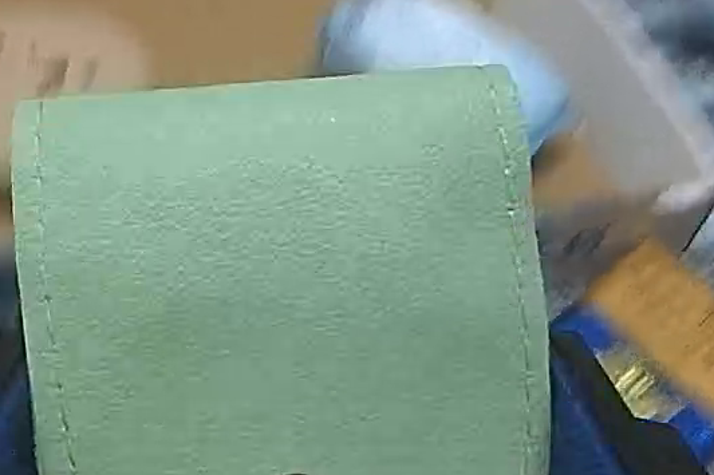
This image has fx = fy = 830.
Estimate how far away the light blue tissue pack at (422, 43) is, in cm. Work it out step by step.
Physical size ~ 8.2 cm
Edge pixels: (332, 10), (569, 99)
Size in pixels = sqrt((569 - 332)**2 + (99 - 10)**2) = 253 px
Depth = focal length * physical size / size in pixels = 830 * 8.2 / 253 = 26.9 cm
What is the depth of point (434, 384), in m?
0.10
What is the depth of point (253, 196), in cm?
10.5
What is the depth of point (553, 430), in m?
0.10
